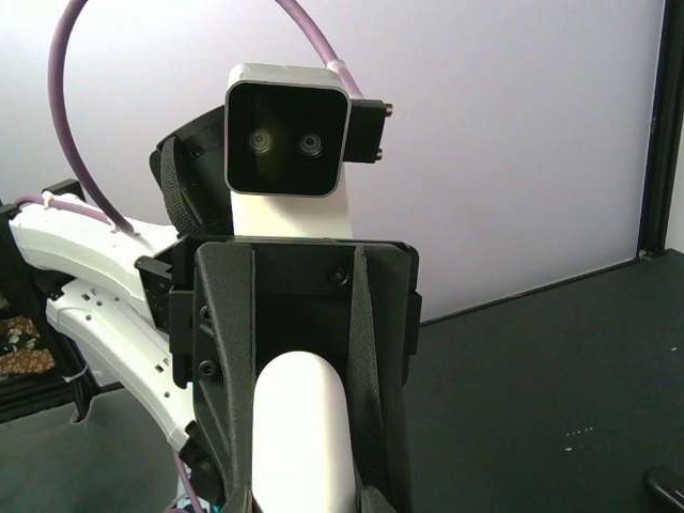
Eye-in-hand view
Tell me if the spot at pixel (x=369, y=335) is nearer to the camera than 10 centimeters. nope
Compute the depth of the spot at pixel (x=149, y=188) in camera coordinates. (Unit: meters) 0.632
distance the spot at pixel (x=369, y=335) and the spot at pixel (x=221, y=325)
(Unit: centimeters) 4.5
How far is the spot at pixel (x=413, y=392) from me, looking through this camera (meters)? 0.626
